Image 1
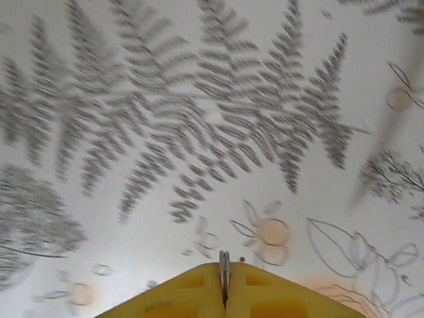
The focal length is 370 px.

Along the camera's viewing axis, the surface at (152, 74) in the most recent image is 15 centimeters out.
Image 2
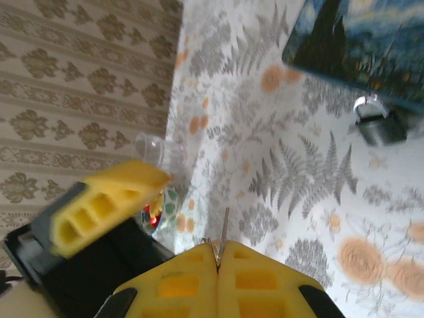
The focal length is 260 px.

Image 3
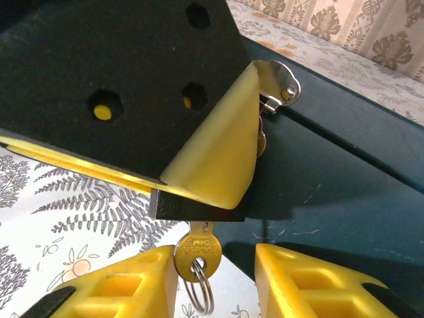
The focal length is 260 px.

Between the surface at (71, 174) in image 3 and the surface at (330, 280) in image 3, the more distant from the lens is the surface at (71, 174) in image 3.
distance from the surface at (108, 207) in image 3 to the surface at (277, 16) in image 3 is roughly 60 centimeters
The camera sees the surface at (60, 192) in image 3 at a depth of 20 centimeters.
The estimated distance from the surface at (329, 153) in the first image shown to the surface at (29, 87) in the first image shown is 12 centimeters.
